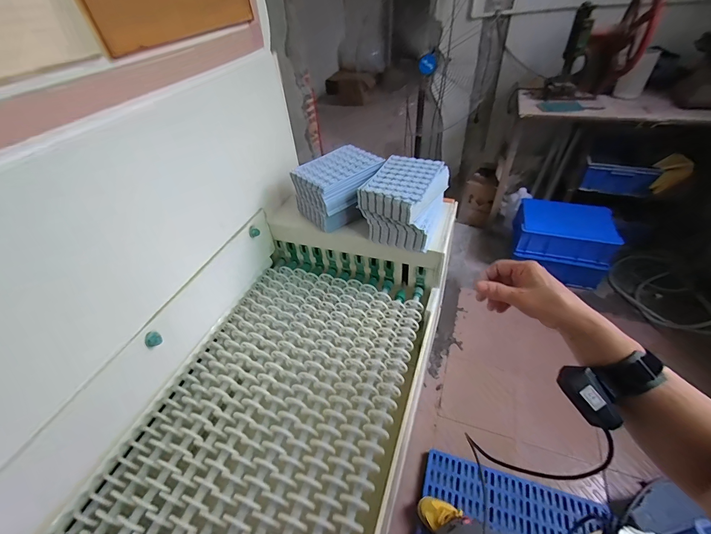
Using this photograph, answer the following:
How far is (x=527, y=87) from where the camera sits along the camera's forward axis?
193.1 cm

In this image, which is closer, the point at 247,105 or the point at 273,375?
the point at 273,375

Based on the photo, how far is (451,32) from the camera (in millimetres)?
2065

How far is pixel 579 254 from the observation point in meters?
1.77

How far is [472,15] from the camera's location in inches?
76.44

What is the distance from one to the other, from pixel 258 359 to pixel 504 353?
136.8cm

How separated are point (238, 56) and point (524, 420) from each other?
1.58 meters

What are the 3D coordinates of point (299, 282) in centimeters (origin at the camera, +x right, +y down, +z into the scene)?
(-13.0, 3.7, 74.6)

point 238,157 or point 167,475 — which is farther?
point 238,157

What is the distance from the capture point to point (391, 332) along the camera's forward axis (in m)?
0.63

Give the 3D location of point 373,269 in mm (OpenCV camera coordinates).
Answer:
(40, 6, 733)

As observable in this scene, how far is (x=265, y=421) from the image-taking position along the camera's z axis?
1.708 ft

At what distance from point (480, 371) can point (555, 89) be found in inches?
61.10

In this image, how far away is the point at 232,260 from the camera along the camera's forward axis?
0.73 meters

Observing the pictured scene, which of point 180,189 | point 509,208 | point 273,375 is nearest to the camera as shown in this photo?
point 273,375

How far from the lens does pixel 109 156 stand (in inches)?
22.15

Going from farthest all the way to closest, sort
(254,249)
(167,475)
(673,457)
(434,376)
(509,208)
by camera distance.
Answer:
(509,208), (434,376), (254,249), (167,475), (673,457)

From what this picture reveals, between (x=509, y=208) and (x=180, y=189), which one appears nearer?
(x=180, y=189)

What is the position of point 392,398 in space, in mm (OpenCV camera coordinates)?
(61, 219, 533)

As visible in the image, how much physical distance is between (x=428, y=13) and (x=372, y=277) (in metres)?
2.28

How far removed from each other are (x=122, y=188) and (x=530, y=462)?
1520mm

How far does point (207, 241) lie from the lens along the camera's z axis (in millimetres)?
727

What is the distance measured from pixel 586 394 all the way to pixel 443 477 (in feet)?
3.48
